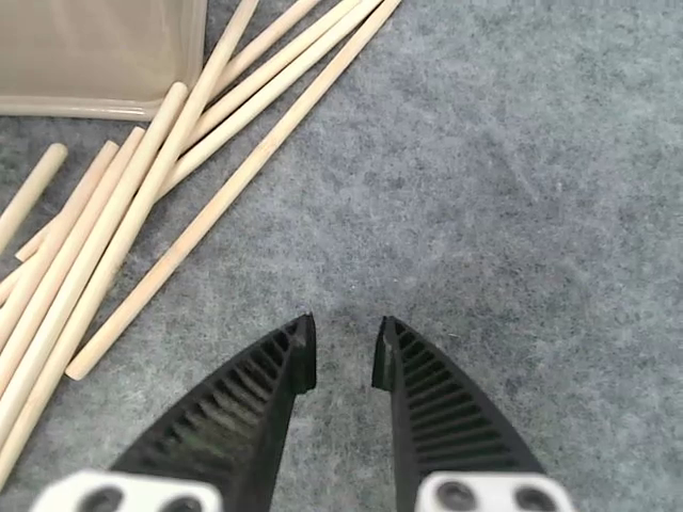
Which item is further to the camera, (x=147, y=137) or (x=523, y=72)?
(x=523, y=72)

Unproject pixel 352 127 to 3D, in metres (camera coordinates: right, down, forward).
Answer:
(0.000, -0.050, 0.186)

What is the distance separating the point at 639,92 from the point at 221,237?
0.18 m

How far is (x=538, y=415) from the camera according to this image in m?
0.16

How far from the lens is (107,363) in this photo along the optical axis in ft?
0.50

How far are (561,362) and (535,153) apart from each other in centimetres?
8.1

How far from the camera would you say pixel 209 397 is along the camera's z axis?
0.323 feet

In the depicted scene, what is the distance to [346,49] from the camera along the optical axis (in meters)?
0.19

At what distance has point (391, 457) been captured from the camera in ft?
0.49

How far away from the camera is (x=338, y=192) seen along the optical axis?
177mm

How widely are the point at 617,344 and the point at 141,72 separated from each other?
0.19 meters

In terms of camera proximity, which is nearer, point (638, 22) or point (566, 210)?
point (566, 210)

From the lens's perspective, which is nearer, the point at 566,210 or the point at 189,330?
the point at 189,330

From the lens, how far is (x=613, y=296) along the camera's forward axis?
0.17m

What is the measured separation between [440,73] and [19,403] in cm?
18.6

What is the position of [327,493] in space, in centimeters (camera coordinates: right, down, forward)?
(-0.7, 7.2, 14.6)

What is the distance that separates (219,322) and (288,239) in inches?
1.45

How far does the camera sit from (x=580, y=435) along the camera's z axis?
0.522ft

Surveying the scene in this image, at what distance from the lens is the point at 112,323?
0.495 ft

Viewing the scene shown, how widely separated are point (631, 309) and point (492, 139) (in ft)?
0.27

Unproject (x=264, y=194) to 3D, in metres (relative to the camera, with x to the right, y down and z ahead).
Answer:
(-0.032, -0.022, 0.174)

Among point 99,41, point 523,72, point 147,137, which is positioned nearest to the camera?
point 99,41

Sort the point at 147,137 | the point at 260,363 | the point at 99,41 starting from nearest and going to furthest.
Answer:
1. the point at 260,363
2. the point at 99,41
3. the point at 147,137
